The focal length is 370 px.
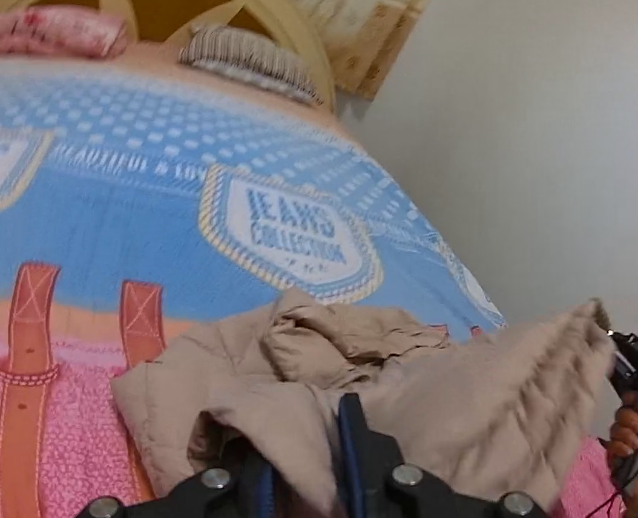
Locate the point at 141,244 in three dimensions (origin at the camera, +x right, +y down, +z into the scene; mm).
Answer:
(-211, -23, 409)

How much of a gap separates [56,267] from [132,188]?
20.3 cm

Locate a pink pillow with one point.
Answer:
(48, 29)

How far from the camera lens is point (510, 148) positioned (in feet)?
5.427

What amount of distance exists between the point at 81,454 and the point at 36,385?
7.2 centimetres

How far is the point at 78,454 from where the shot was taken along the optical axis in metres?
0.202

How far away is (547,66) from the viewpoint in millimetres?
1430

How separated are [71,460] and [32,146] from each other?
502mm

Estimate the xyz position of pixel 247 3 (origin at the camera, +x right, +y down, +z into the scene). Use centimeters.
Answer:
(-30.1, -117.5, 136.5)

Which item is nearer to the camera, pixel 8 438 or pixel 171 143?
pixel 8 438

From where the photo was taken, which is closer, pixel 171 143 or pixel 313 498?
pixel 313 498

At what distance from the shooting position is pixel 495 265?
1726 mm

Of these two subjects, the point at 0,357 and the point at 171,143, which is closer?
the point at 0,357

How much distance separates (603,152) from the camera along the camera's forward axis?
1.225 m

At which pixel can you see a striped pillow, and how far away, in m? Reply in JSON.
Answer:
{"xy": [247, 59], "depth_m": 1.315}

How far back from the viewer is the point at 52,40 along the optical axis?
2.524 feet

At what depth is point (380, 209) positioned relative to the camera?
0.882 meters

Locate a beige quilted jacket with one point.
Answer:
(314, 371)

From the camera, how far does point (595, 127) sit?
124.6 centimetres

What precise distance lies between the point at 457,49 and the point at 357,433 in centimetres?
239.1
